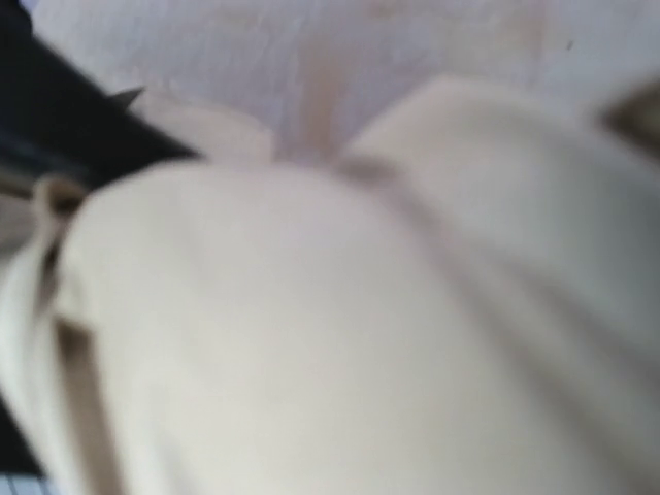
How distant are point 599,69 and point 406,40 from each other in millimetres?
69

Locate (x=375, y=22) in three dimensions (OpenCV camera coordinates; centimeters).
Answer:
(1.9, -8.4, 18.6)

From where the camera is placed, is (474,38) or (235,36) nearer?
(474,38)

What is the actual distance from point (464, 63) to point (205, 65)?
14.4cm

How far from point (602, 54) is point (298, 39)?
0.12m

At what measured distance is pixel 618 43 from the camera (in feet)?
0.41

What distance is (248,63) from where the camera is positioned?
22.8 cm

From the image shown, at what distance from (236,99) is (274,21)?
0.133 feet

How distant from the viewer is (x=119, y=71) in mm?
319

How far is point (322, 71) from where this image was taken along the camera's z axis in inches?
7.69

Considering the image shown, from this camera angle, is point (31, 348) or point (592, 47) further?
point (592, 47)

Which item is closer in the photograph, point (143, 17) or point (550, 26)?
point (550, 26)

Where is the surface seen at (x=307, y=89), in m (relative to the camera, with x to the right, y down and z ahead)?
(-0.007, -0.061, 0.198)

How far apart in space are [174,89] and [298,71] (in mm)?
90

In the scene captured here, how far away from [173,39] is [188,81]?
4.6 centimetres

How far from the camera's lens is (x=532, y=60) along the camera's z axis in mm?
142

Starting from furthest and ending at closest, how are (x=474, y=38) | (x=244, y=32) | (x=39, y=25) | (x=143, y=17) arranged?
1. (x=39, y=25)
2. (x=143, y=17)
3. (x=244, y=32)
4. (x=474, y=38)

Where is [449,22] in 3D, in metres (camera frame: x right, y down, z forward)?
(0.041, -0.075, 0.165)

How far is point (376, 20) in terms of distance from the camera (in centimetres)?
18.6

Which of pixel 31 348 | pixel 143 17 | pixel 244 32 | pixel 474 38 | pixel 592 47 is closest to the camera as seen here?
pixel 31 348

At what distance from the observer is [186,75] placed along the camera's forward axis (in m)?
0.26

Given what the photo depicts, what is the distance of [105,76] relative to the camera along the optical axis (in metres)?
0.33

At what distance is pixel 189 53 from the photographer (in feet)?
0.87
